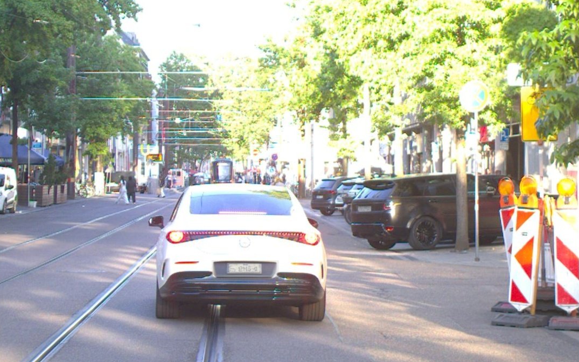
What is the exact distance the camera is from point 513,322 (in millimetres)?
20271

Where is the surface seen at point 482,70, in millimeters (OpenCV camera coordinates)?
(4216, -2404, 40516)

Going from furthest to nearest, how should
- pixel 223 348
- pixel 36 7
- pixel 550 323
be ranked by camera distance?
pixel 36 7 > pixel 550 323 > pixel 223 348

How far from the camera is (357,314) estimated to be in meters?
21.1

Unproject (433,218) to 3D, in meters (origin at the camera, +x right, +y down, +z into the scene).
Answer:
(3.25, 0.85, 41.78)

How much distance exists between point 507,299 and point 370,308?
2.89 m

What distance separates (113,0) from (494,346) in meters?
51.0

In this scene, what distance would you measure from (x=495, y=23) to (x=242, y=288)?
24.9 m

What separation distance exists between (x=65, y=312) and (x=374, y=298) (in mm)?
4647

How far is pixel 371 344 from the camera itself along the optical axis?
1746 cm

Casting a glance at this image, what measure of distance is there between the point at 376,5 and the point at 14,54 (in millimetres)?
33099

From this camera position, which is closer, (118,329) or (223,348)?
(223,348)

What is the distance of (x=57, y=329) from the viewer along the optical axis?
18.4 meters

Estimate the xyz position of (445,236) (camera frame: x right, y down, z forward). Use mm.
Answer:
(3545, 1261, 41939)

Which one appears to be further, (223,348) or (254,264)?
(254,264)

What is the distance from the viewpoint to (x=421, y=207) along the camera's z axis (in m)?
41.7

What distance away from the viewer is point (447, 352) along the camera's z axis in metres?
16.7

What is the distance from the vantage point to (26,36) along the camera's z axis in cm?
6813

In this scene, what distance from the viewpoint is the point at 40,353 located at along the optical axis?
15.9 meters

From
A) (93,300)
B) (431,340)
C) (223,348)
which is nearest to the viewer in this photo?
(223,348)

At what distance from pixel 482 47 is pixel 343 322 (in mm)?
21925

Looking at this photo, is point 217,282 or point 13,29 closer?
point 217,282

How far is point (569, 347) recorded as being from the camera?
17703mm
